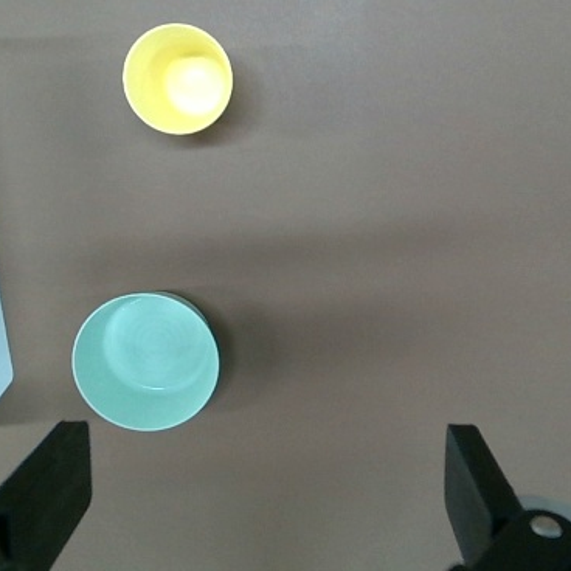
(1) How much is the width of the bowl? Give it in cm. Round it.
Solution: 12 centimetres
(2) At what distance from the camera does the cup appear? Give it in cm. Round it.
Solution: 49 centimetres
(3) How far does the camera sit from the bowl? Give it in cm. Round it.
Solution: 52 centimetres
